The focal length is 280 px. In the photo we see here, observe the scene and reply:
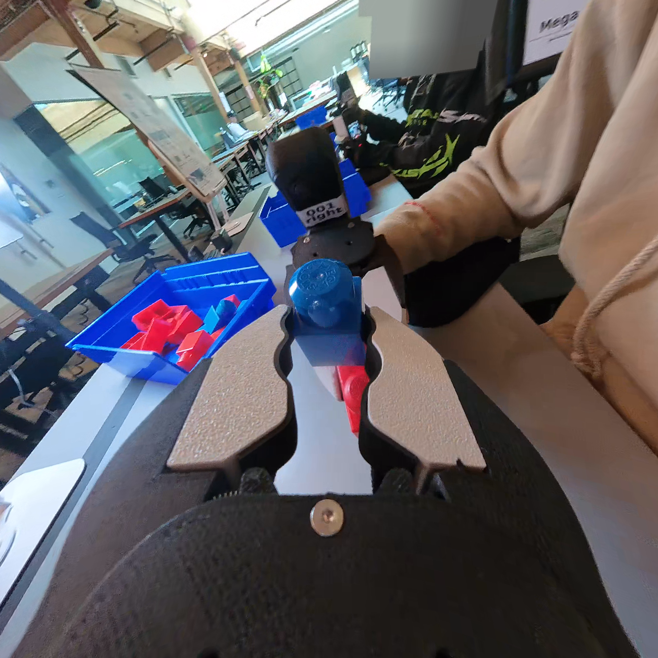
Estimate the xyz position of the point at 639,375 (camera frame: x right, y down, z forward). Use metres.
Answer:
(0.207, 0.031, 0.184)

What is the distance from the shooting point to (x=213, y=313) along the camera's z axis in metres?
0.444

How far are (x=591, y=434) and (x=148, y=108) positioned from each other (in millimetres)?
1434

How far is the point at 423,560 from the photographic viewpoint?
4.5 centimetres

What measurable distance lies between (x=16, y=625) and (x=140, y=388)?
28.1cm

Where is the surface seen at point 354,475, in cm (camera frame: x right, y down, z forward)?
(2.2, 12.7, 24.1)

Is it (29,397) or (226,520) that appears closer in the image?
(226,520)

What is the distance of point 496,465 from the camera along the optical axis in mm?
62

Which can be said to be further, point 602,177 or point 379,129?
point 379,129

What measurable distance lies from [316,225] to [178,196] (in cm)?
330.5

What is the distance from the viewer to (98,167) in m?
4.971

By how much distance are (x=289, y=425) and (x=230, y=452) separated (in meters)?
0.015

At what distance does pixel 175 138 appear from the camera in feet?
3.380

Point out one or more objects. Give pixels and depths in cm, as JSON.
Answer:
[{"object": "blue one-stud block", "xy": [325, 302], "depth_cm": 10.9}, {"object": "red block", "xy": [352, 388], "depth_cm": 15.9}, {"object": "blue bin", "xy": [117, 352], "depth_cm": 37.5}]

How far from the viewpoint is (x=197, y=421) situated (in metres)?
0.072

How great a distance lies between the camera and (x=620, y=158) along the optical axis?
193mm

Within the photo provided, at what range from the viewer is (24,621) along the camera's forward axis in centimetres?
25.7
